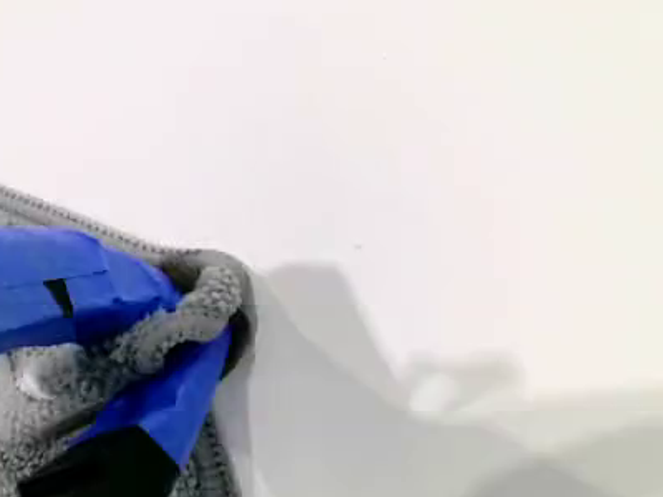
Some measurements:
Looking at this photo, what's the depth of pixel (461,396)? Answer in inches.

Roughly 4.9 in.

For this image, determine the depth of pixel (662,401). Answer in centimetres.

Roughly 11.0 cm.

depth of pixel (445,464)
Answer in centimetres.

Roughly 12.8 cm.

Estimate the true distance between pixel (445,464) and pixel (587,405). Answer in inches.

Roughly 1.0 in.

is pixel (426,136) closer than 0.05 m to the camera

No.

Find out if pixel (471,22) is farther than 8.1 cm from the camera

Yes.

